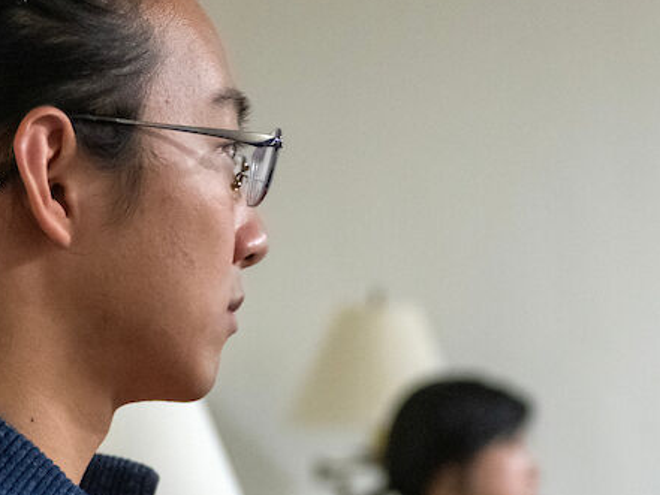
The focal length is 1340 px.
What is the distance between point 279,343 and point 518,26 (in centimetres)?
115

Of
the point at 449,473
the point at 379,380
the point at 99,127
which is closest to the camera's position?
the point at 99,127

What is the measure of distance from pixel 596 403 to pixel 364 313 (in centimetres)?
74

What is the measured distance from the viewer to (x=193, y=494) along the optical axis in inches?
56.3

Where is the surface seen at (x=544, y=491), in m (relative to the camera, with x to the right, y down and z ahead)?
(0.60, 0.69, 3.79)

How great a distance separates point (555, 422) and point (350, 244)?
2.53ft

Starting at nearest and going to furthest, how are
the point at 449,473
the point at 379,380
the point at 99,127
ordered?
the point at 99,127 → the point at 449,473 → the point at 379,380

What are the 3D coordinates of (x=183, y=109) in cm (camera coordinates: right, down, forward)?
(-10, -10, 92)

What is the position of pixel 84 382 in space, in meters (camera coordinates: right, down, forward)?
(-0.16, 0.09, 0.90)

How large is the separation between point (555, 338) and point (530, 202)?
393mm

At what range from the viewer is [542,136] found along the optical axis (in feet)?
12.5

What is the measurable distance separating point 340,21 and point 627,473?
153 cm

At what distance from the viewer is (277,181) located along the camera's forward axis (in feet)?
12.8

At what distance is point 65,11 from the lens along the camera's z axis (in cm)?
86

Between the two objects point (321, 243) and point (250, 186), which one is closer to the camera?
point (250, 186)

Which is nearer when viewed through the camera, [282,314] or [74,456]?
[74,456]

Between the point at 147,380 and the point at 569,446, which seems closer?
the point at 147,380

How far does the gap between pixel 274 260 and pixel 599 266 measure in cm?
93

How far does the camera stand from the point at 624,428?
3.74 metres

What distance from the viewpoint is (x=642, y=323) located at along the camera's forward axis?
3750mm

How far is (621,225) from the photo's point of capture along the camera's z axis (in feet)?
12.4

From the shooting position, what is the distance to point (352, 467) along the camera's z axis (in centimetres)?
381

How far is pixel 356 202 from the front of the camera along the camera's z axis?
12.8ft
